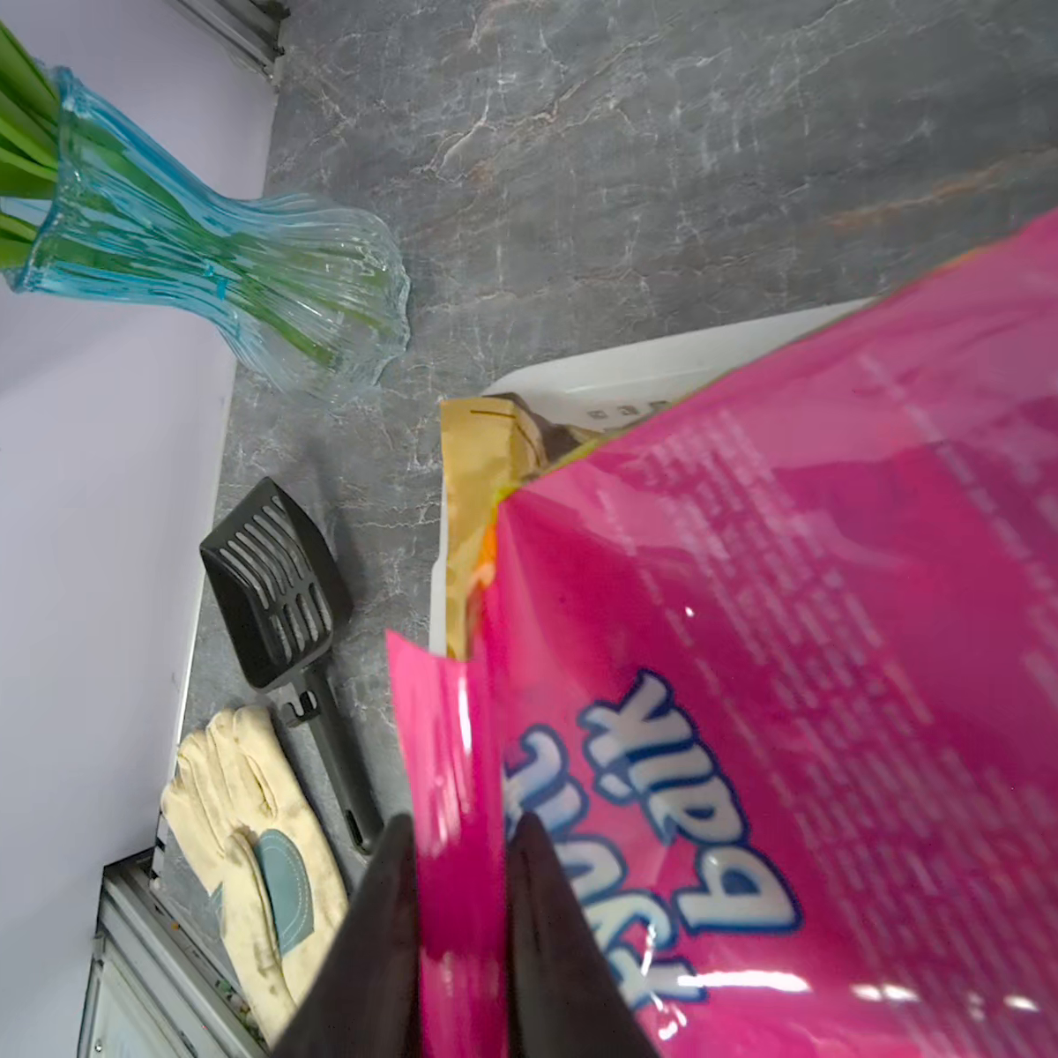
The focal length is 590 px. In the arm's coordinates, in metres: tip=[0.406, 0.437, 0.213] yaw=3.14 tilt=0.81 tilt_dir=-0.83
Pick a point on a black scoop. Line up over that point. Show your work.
Black scoop: pixel (281, 584)
Going straight down, the gripper lands at: (458, 855)
Gap right in the image ≈ -0.276 m
Gap up in the image ≈ 0.039 m
Image right, in the arm's axes = (cos(yaw), sin(yaw)) = (cos(3.14), sin(3.14)) = (-1.000, 0.002)
Image up, in the arm's axes = (-sin(yaw), cos(yaw)) = (-0.002, -1.000)
Move = gap right × image right + gap up × image up = -0.276 × (-1.000, 0.002) + 0.039 × (-0.002, -1.000) = (0.276, -0.040) m
Target = tip + move = (0.406, 0.437) + (0.276, -0.040) = (0.682, 0.397) m
Distance to move = √(0.276² + (-0.040)²) = 0.279 m
Already lined up (within 0.02 m)? 0.279 ≥ 0.02, so no
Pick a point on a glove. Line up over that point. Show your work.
Glove: pixel (249, 824)
Going straight down, the gripper lands at: (458, 855)
Gap right in the image ≈ -0.315 m
Gap up in the image ≈ -0.120 m (measured parallel to the ground, though from here the point appears above the landing spot)
Image right, in the arm's axes = (cos(yaw), sin(yaw)) = (cos(3.14), sin(3.14)) = (-1.000, 0.002)
Image up, in the arm's axes = (-sin(yaw), cos(yaw)) = (-0.002, -1.000)
Move = gap right × image right + gap up × image up = -0.315 × (-1.000, 0.002) + (-0.120) × (-0.002, -1.000) = (0.315, 0.119) m
Target = tip + move = (0.406, 0.437) + (0.315, 0.119) = (0.721, 0.556) m
Distance to move = √(0.315² + 0.119²) = 0.337 m
Already lined up (within 0.02 m)? 0.337 ≥ 0.02, so no
